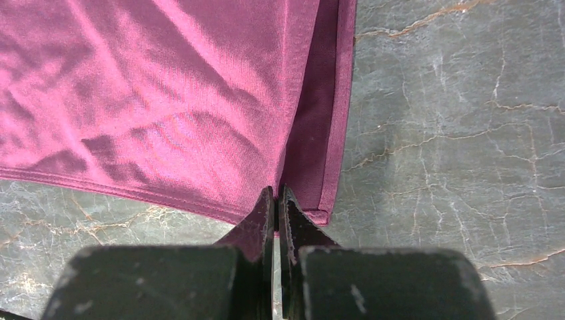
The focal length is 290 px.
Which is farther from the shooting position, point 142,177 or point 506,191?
point 142,177

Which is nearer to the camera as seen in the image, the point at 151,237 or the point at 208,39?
the point at 208,39

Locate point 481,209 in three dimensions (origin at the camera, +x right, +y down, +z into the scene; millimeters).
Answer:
(100, 24, 142)

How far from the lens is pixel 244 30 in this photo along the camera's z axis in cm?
15.3

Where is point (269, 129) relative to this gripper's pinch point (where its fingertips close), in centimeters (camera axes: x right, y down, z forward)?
(-0.5, -3.4, 0.8)

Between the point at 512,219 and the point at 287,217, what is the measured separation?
118 mm

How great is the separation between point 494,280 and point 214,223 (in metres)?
0.157

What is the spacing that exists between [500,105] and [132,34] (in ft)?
0.655

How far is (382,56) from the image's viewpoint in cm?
14.0

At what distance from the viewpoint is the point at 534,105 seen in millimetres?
129

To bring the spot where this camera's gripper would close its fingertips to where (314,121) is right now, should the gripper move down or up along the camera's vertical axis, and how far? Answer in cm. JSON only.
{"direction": "up", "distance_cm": 3.7}

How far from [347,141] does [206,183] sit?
87mm

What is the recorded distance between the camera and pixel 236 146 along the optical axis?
0.165 metres

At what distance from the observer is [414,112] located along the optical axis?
0.141 meters

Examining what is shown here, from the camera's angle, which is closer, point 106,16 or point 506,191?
point 506,191

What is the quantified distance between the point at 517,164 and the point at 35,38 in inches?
11.44

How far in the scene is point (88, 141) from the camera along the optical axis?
194mm

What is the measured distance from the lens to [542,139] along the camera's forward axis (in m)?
0.130

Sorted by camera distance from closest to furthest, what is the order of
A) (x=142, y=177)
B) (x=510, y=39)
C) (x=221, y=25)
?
(x=510, y=39)
(x=221, y=25)
(x=142, y=177)

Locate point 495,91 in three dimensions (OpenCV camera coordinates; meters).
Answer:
(0.098, -0.032, 0.131)

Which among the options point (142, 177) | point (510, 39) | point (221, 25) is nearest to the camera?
point (510, 39)

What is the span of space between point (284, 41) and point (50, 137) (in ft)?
0.586

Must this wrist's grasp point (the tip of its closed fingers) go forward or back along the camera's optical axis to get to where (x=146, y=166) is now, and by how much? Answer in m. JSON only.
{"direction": "forward", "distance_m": 0.035}

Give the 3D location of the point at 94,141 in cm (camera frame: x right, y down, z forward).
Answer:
(-12.5, -1.4, 19.2)

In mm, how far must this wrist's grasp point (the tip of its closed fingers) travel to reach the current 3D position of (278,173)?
12

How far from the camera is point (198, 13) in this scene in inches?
6.23

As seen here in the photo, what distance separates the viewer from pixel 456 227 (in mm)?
146
